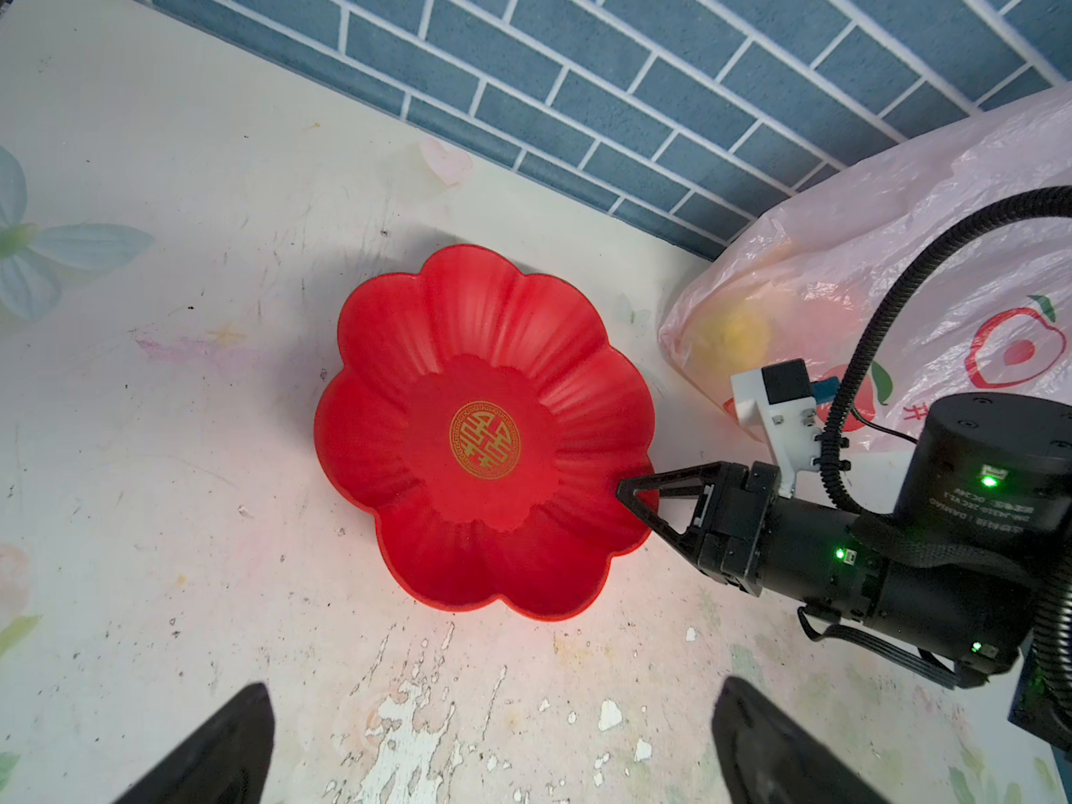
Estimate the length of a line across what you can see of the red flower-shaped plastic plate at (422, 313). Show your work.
Actual span: about 24.3 cm
Edge pixels: (383, 274), (598, 596)
Span in the image = sqrt((598 - 383)^2 + (596 - 274)^2) = 387 px
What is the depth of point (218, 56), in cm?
36.9
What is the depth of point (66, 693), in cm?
22.6
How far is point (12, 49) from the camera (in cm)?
31.0
